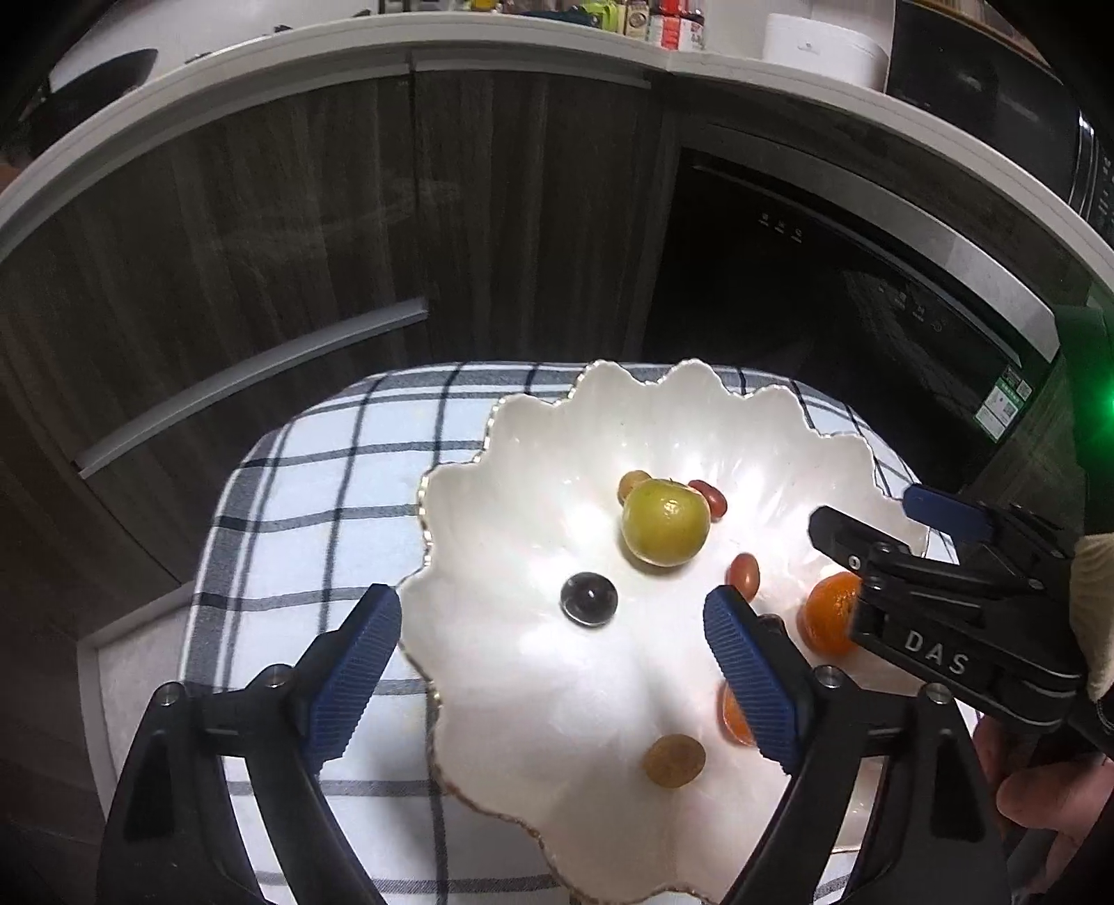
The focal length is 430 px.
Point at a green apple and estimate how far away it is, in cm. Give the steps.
Position in the image: (664, 521)
Endpoints: (648, 564), (679, 484)
Size in pixels = √((679 - 648)² + (564 - 484)²) = 86 px
Physical size ≈ 4.4 cm
Distance = focal length × physical size / size in pixels = 430 × 4.4 / 86 = 22.0 cm
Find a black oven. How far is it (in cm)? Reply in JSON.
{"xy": [835, 293], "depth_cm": 42.0}
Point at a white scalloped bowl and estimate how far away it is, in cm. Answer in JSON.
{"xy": [528, 432], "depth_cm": 22.6}
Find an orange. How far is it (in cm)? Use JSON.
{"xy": [832, 613], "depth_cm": 18.0}
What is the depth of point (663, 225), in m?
0.608
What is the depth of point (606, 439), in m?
0.250
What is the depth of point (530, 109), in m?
0.392
